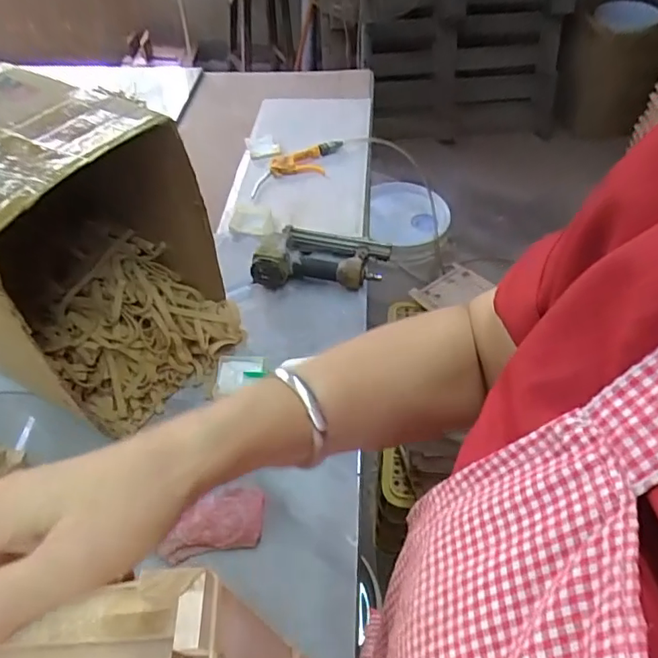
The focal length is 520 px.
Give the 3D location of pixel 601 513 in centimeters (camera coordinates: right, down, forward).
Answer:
(8.0, 5.4, 15.3)

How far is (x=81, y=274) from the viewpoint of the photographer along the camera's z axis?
76.9 cm

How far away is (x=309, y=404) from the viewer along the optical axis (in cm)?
28.5

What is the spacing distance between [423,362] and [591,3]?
2.725 meters

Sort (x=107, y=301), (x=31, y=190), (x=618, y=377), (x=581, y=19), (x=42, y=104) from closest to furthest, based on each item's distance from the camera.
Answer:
(x=618, y=377) → (x=31, y=190) → (x=42, y=104) → (x=107, y=301) → (x=581, y=19)

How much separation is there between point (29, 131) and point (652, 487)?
2.087 ft

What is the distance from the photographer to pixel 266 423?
0.896 feet

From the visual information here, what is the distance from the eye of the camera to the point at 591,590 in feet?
0.473

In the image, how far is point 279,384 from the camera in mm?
290

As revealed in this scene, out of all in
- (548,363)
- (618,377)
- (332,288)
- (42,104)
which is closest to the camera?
(618,377)

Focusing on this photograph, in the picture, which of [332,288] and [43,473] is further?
[332,288]

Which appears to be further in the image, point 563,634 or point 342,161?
point 342,161

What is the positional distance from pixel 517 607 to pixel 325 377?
0.170 meters

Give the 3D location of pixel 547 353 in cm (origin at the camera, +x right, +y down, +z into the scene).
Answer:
(8.5, 1.0, 20.3)

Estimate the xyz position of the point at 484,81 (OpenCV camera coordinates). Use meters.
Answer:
(0.728, -1.159, 2.447)

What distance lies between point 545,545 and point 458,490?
0.049 m

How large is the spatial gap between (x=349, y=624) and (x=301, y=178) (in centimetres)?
87.6

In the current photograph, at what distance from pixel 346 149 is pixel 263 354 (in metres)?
0.604

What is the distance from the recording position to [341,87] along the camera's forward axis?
1.430 metres

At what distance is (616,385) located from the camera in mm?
169

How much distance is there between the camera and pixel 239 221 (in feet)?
3.486

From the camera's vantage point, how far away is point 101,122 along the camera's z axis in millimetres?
568

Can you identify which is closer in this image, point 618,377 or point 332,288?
point 618,377
